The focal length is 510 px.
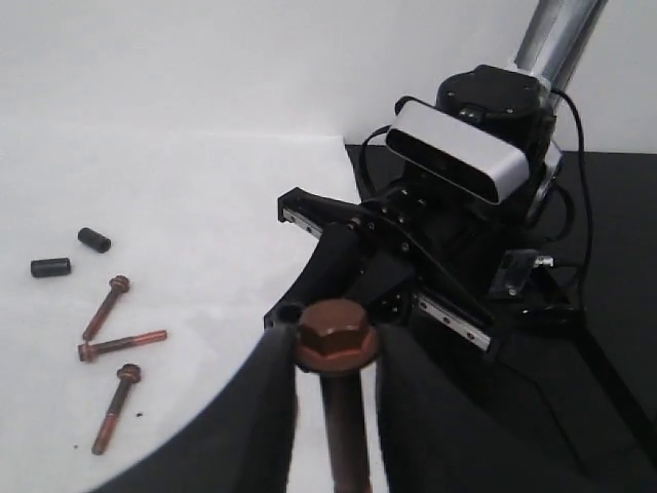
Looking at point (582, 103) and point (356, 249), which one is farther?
point (582, 103)

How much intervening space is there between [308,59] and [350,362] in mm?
704

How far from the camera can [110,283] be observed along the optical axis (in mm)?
518

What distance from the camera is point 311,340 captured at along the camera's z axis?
0.118 m

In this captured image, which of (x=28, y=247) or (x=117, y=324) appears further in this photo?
(x=28, y=247)

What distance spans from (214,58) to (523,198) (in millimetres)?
518

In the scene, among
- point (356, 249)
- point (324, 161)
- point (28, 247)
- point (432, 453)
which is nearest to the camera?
point (432, 453)

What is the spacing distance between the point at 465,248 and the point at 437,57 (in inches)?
21.36

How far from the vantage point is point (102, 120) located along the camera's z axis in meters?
0.796

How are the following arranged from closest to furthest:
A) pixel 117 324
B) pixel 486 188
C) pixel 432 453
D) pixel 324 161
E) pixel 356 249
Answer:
pixel 432 453 < pixel 486 188 < pixel 356 249 < pixel 117 324 < pixel 324 161

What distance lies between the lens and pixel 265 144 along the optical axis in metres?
0.803

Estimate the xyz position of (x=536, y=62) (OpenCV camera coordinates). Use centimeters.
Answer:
(15.6, -12.2, 38.4)

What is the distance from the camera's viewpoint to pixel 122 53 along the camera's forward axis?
2.411 ft

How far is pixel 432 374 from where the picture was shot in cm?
9.2

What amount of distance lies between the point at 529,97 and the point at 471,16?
19.53 inches

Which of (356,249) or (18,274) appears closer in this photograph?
(356,249)

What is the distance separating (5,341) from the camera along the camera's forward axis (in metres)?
0.465

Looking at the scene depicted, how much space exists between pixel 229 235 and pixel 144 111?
0.310 m

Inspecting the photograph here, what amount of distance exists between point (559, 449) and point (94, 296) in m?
0.454

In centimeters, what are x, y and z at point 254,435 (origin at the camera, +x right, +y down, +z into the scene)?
(-1.1, 3.0, 7.3)

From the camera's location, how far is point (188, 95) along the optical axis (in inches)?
30.74

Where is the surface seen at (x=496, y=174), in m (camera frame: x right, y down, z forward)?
(0.082, -0.025, 0.249)

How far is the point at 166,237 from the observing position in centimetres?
59.9
